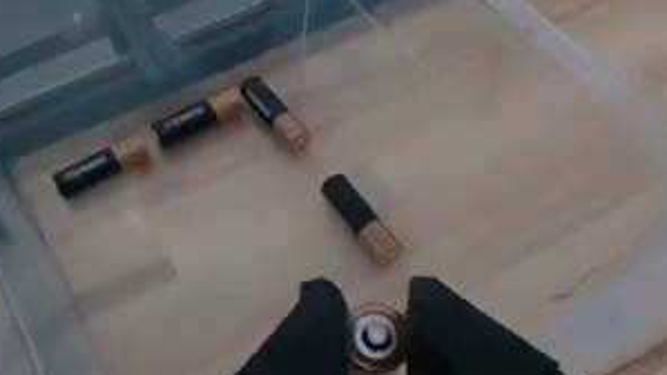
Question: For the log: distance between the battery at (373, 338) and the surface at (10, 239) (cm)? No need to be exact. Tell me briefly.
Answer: approx 29 centimeters

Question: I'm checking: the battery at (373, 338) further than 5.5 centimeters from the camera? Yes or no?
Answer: yes

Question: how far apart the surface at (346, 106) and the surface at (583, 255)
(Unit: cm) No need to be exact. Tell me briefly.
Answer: roughly 14 centimeters

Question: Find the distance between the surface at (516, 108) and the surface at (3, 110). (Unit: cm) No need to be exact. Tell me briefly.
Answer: Around 27 centimeters.

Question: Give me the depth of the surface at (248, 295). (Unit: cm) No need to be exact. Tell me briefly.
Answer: About 33 centimeters from the camera.

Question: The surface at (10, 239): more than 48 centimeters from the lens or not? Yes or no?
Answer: no

